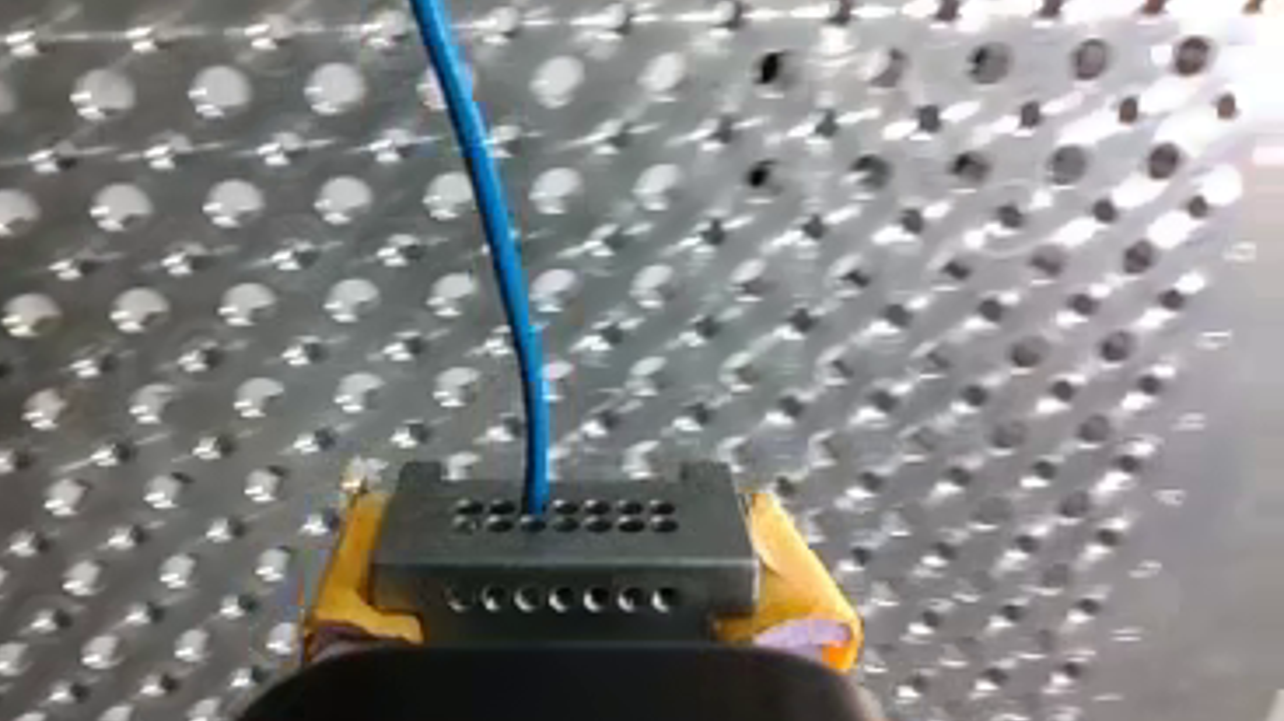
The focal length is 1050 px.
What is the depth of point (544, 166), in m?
0.196
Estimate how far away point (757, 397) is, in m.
0.221
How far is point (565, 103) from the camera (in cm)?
19.1
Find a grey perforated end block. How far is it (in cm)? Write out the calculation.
Pixel: (621, 568)
Edges: (376, 551), (750, 551)
Span in the image = 750 - 376 = 374 px
True span: about 4.0 cm
Distance from the camera = focal length * true span / span in the image = 1050 * 4.0 / 374 = 11.2 cm
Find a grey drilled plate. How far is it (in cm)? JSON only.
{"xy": [879, 176], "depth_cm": 20.2}
